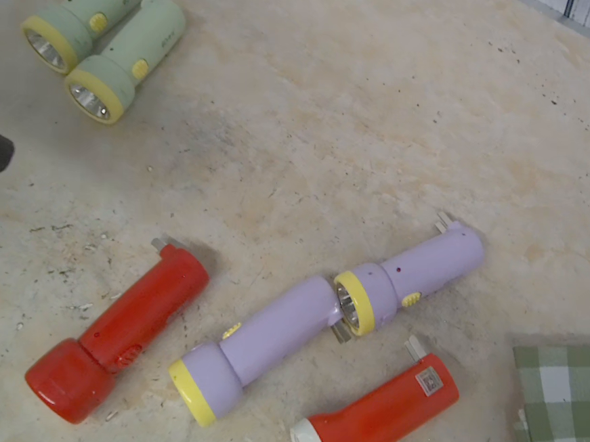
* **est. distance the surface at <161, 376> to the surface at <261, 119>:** 22 cm
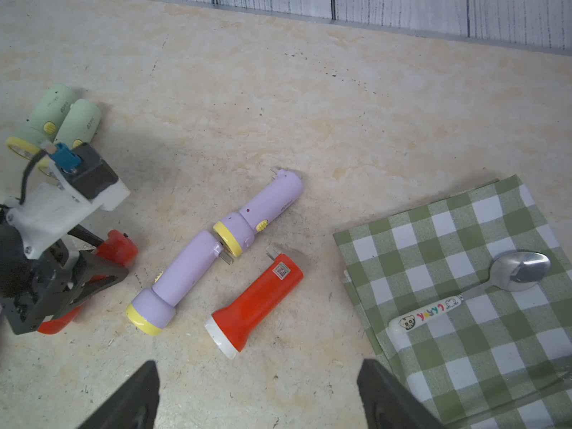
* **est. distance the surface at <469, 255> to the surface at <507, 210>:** 6 cm
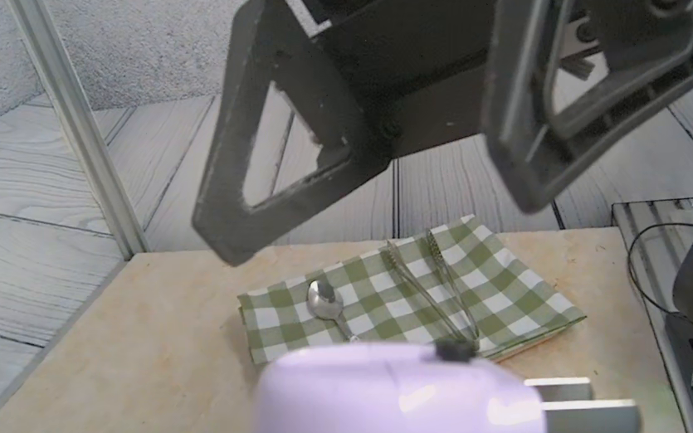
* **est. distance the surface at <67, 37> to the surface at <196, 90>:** 19 cm
